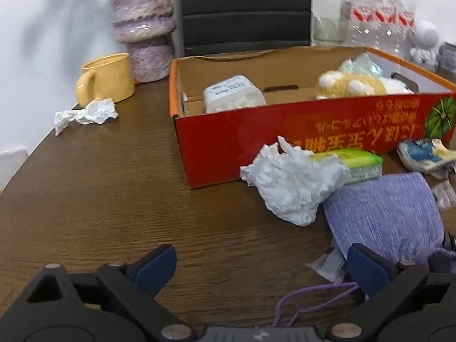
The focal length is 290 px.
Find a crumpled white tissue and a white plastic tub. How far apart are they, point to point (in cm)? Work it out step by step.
Crumpled white tissue: pixel (291, 183), depth ≈ 20.9 cm
White plastic tub: pixel (233, 98), depth ≈ 32.0 cm
Offset in the image plane ≈ 10.8 cm
Depth offset = 32.0 − 20.9 = 11.1 cm
Total distance = √(offset in the image plane² + depth offset²) = √(10.8² + 11.1²) = 15.5 cm
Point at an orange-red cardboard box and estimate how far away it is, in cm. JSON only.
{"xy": [303, 133], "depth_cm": 25.2}
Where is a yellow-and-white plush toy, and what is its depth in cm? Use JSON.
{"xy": [357, 86], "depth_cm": 32.5}
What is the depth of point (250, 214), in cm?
23.1
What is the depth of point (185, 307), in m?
0.16
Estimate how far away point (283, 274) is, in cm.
18.3
